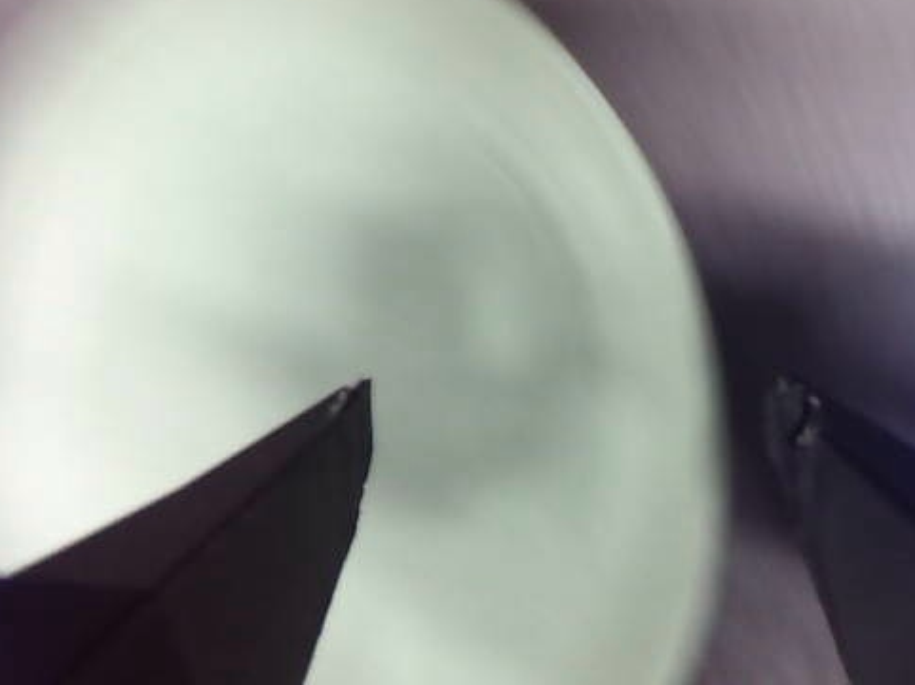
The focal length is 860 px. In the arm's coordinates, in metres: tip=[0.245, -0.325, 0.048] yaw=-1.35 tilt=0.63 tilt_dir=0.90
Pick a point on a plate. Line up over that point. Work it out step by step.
Plate: at (238, 192)
Where the gripper would land: (652, 390)
Offset right in the picture ≈ -0.102 m
Offset up in the picture ≈ 0.045 m
Picture right, in the arm's axes = (cos(yaw), sin(yaw)) = (cos(-1.35), sin(-1.35)) = (0.219, -0.976)
Picture up, in the arm's axes = (-sin(yaw), cos(yaw)) = (0.976, 0.219)
Move = offset right × picture right + offset up × picture up = -0.102 × (0.219, -0.976) + 0.045 × (0.976, 0.219) = (0.022, 0.109) m
Target = tip + move = (0.245, -0.325) + (0.022, 0.109) = (0.267, -0.216) m
Length of the move = √(0.022² + 0.109²) = 0.111 m
Lined up to begin with (within 0.02 m)? 0.111 ≥ 0.02, so no
